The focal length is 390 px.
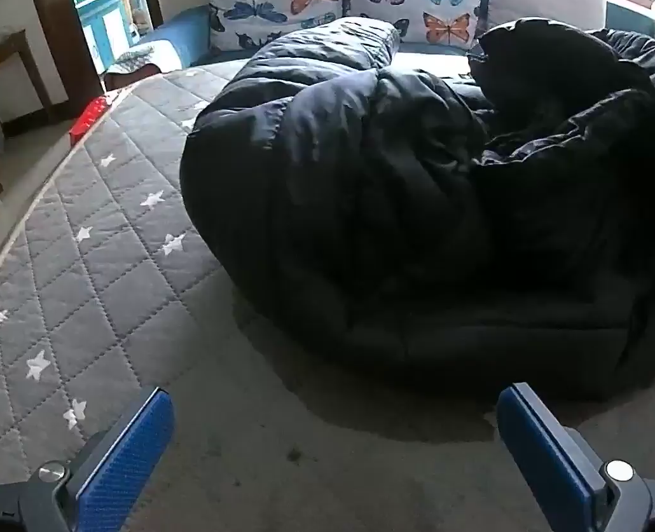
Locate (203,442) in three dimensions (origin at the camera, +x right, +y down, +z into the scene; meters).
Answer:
(-0.072, 0.101, 0.203)

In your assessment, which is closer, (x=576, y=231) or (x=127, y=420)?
(x=127, y=420)

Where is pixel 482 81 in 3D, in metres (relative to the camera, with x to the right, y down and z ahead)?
(0.108, -0.131, 0.240)

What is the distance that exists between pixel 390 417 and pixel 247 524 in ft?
0.327

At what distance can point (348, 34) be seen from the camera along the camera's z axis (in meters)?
0.376

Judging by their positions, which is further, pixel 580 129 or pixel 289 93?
pixel 289 93

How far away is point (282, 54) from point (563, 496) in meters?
0.332

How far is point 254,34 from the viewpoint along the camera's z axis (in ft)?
5.530

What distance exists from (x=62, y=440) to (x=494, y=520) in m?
0.269

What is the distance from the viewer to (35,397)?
21.9 cm

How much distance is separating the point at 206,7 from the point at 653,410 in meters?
2.310

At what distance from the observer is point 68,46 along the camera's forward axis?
196.0 cm

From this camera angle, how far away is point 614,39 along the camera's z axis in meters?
0.214

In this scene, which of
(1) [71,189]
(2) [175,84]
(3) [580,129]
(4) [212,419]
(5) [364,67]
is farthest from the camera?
(2) [175,84]

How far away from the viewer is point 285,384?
0.225m

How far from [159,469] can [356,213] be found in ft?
0.590

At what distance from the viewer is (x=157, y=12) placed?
183.7cm

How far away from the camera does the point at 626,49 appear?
0.657 feet

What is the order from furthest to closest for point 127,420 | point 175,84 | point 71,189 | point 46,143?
point 46,143 > point 175,84 > point 71,189 > point 127,420

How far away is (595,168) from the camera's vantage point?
0.163 meters

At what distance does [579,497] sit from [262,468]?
6.75 inches

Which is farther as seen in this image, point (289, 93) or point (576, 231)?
point (289, 93)

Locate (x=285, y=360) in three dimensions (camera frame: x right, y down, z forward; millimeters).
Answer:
(-26, 58, 236)
